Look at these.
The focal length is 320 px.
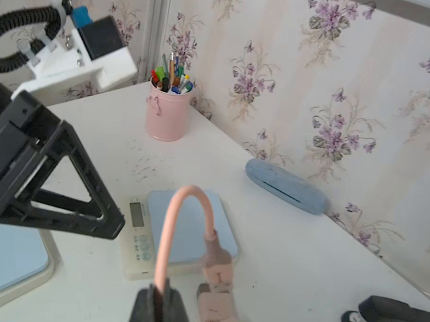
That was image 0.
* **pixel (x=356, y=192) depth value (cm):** 65
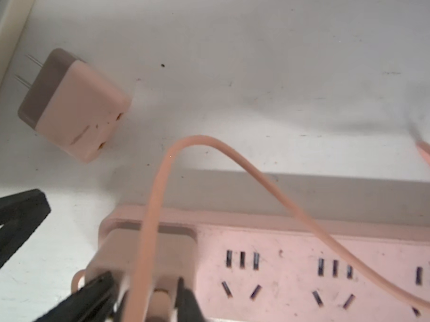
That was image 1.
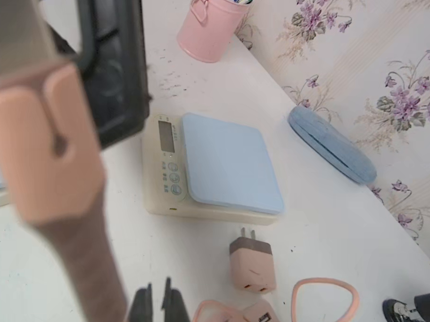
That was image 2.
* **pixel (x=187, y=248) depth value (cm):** 36
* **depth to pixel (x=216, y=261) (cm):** 37
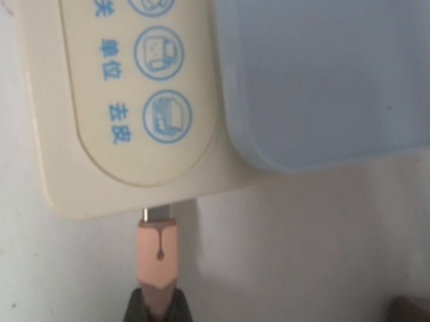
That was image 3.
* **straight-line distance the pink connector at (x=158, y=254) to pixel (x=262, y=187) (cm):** 4
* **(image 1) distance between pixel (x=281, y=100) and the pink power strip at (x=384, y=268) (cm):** 9
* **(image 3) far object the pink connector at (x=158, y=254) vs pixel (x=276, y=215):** pixel (x=276, y=215)
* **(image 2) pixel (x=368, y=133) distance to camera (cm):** 60
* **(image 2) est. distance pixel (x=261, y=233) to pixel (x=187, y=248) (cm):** 11
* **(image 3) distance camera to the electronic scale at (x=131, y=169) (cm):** 8
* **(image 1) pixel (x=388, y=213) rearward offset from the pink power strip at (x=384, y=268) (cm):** 3
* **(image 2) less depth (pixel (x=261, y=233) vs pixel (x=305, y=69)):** pixel (x=261, y=233)
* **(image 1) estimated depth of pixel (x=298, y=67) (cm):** 18
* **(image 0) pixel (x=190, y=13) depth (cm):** 78
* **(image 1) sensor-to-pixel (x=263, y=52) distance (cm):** 18
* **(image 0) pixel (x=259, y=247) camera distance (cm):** 57
